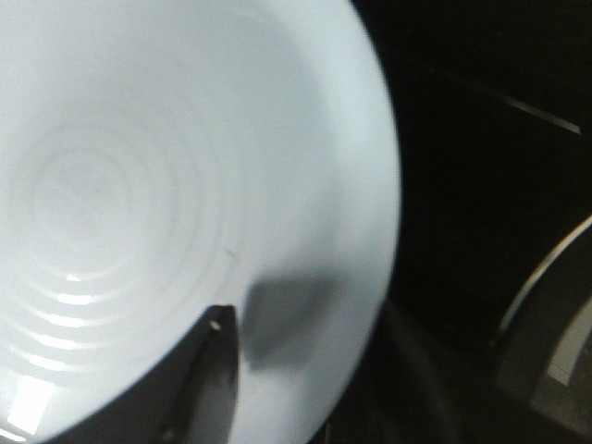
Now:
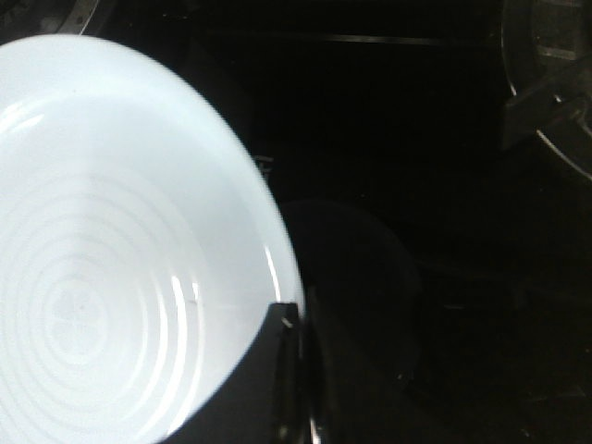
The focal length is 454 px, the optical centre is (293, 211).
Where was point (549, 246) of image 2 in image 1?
out of view
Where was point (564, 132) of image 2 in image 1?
out of view
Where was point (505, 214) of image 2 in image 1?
out of view
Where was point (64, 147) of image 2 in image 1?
out of view
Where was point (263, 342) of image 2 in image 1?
on the gripper
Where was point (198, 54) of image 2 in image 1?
out of view
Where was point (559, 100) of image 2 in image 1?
out of view
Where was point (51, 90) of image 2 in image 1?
out of view
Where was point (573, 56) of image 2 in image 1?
out of view
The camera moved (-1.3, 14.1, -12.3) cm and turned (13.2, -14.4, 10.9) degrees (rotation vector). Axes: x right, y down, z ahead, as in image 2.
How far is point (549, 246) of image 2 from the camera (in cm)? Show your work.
Same point in image 1: out of view, so can't triangulate
Estimated depth ≈ 20.0 cm
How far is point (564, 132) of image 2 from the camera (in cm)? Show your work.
Same point in image 1: out of view, so can't triangulate
Estimated depth ≈ 20.1 cm
